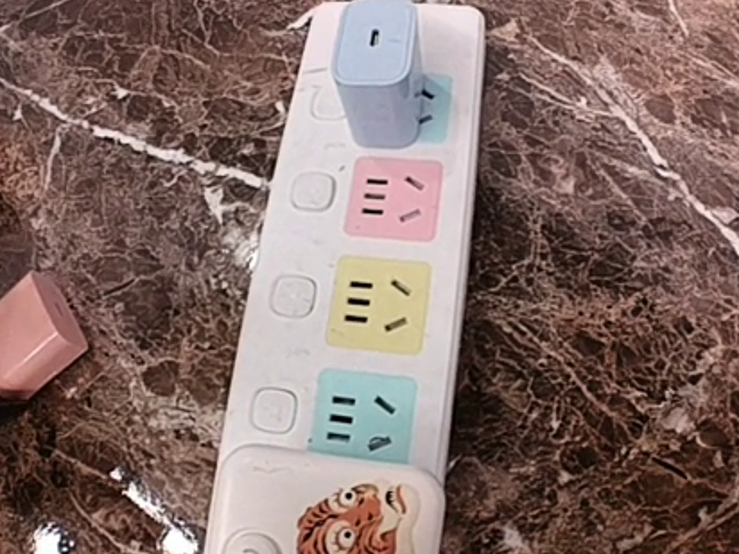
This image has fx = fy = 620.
**Pixel (323, 294) — depth (mm)? Format: JSON**
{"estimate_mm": 220}

**What is the depth value of pixel (262, 332) (mm)? Format: JSON**
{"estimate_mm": 218}

**How far is pixel (447, 269) from where the picture was taken (mm)? Format: JSON**
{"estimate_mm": 217}

**What distance separates pixel (164, 511) from the camera (mm)? Format: JSON**
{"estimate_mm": 229}

**Estimate the distance from the camera to pixel (659, 169). (Unit: mm) Format: JSON**
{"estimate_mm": 254}

